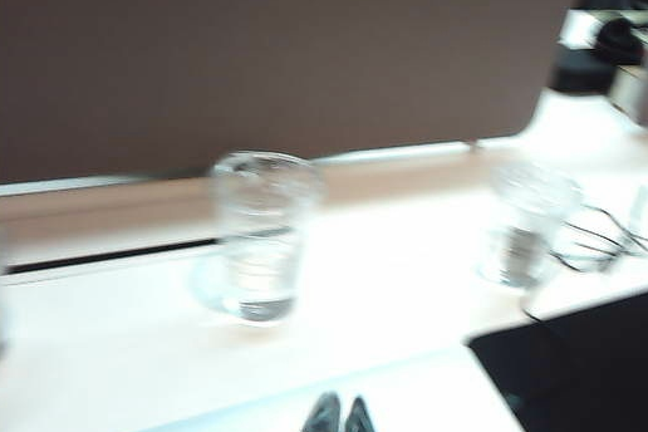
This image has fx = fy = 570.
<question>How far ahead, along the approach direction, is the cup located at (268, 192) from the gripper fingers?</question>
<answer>34.6 centimetres</answer>
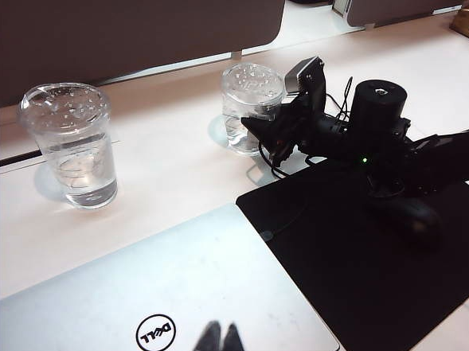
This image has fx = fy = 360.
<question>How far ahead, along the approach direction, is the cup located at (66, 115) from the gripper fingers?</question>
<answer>32.1 centimetres</answer>
